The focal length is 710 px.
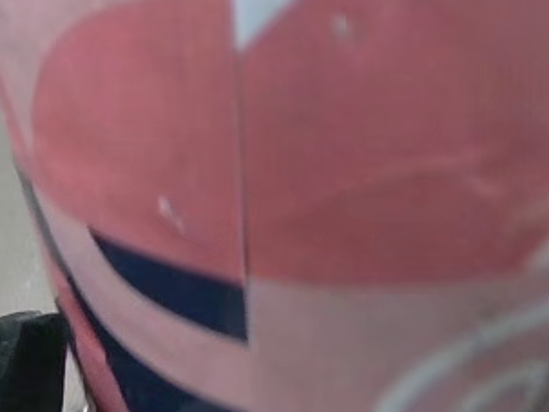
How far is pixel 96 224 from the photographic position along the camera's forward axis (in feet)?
0.190

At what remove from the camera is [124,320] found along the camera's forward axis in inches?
2.41

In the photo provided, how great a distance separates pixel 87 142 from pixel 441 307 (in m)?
0.031

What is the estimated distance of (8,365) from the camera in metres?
0.071

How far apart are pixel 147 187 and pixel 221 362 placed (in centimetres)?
1.6

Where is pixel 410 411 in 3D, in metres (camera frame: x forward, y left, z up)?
(0.061, -0.012, -0.018)

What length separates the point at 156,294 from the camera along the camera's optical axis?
0.192 feet

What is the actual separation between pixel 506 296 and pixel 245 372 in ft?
0.072

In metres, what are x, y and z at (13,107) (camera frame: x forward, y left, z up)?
(0.059, 0.022, 0.008)

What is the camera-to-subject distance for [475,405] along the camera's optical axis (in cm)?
6.2

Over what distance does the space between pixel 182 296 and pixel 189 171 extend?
0.036ft

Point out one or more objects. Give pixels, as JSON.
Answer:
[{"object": "tube", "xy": [321, 195]}]

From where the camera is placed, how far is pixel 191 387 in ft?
0.202

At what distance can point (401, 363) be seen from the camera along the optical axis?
0.058 m

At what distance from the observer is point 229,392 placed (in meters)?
0.061
